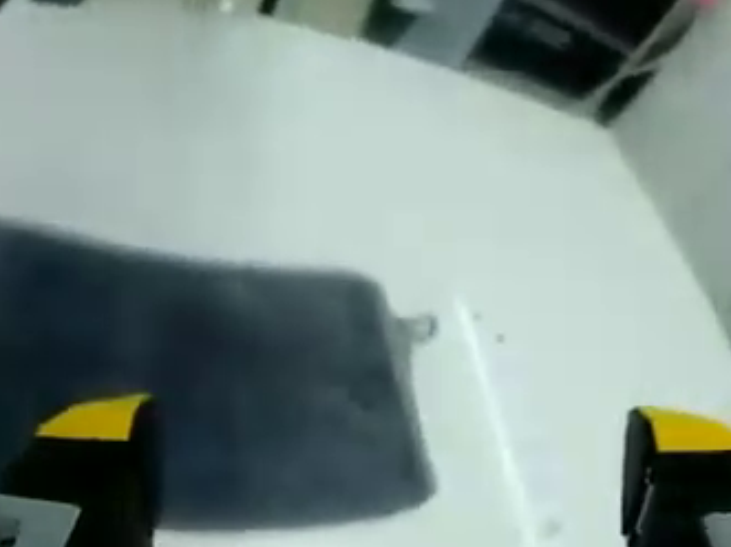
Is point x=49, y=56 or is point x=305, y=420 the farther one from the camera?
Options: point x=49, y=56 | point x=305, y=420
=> point x=49, y=56
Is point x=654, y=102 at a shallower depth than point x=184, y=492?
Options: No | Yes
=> No
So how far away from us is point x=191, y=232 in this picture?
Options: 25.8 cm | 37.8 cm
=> 37.8 cm
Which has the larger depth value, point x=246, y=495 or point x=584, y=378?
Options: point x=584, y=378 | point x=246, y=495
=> point x=584, y=378
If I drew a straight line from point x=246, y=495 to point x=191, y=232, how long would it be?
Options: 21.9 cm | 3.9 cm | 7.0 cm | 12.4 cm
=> 21.9 cm
